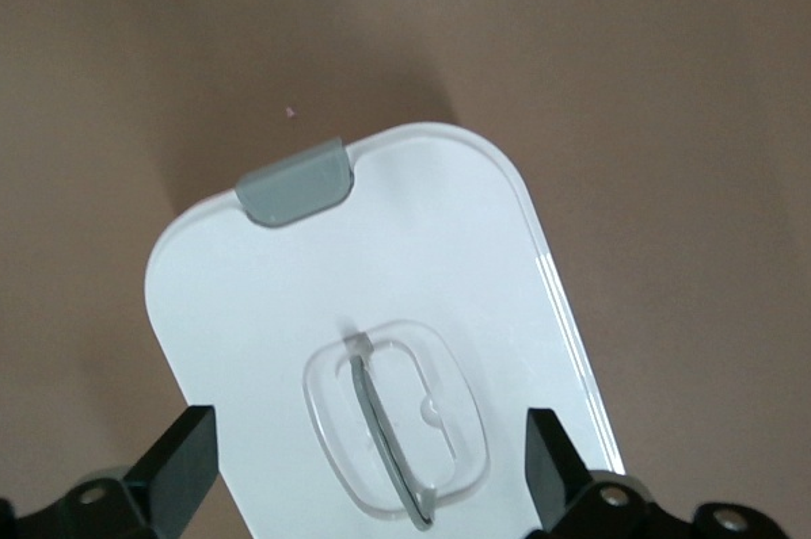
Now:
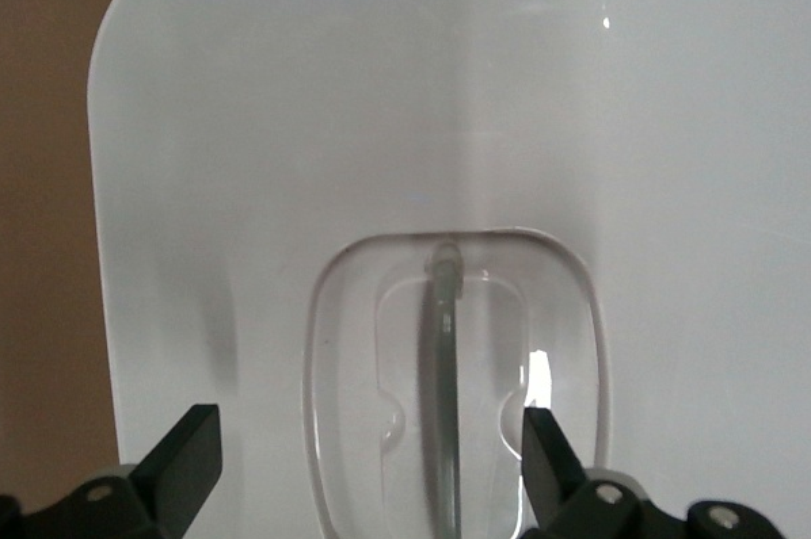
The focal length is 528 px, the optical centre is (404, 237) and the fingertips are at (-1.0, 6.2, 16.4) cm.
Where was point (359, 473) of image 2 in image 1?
[361, 466]
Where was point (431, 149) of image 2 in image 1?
[334, 296]
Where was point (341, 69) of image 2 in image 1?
[274, 272]
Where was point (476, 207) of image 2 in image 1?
[368, 316]
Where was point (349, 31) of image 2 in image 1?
[271, 253]
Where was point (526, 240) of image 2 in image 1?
[400, 322]
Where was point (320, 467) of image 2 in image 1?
[340, 469]
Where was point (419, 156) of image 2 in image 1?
[330, 301]
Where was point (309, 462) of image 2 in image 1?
[333, 469]
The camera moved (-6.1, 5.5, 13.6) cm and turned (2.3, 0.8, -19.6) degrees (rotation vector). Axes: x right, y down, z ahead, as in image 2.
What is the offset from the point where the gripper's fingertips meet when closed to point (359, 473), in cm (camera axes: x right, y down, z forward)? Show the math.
Same point in image 1: (361, 466)
Lens distortion: small
Corrected for the turn = (361, 466) rotated by (-2.3, -0.8, 19.6) degrees = (273, 462)
Shift in x = 273 − 359 = -86 px
Pixels from centre = 273 − 404 = -131 px
Depth = (focal length × move right − pixels from centre × move ahead) ÷ shift = (528 × (-6.1) − (-131) × 13.6) ÷ (-86) = (-3220.8 − (-1781.6)) ÷ (-86) = -1439.2 ÷ (-86) = 16.7 cm
Right of the camera = (x − centre x) × depth ÷ focal length = (359 − 404) × 16.7 ÷ 528 = -1.4 cm
Down from the camera = (y − centre y) × depth ÷ focal length = (473 − 237) × 16.7 ÷ 528 = 7.5 cm
From the fingertips = (right, down, depth) − fingertips = (-1.4, 7.5, 16.7) − (-1.0, 6.2, 16.4) = (-0.4, 1.3, 0.3) cm
Would the fingertips close on that exact spot? maybe
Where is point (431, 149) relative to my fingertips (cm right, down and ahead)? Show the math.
Same point in image 1: (334, 296)
Lens distortion: small
Corrected for the turn = (334, 296) rotated by (-2.3, -0.8, 19.6) degrees = (307, 289)
Shift in y = 289 − 149 = 140 px
Pixels from centre = 289 − 237 = 52 px
Depth = (focal length × move down − pixels from centre × move ahead) ÷ shift = (528 × 5.5 − 52 × 13.6) ÷ 140 = (2904 − 707.2) ÷ 140 = 2196.8 ÷ 140 = 15.7 cm
Right of the camera = (x − centre x) × depth ÷ focal length = (431 − 404) × 15.7 ÷ 528 = 0.8 cm
Down from the camera = (y − centre y) × depth ÷ focal length = (149 − 237) × 15.7 ÷ 528 = -2.6 cm
From the fingertips = (right, down, depth) − fingertips = (0.8, -2.6, 15.7) − (-1.0, 6.2, 16.4) = (1.8, -8.8, -0.7) cm
Would the fingertips close on that exact spot? no
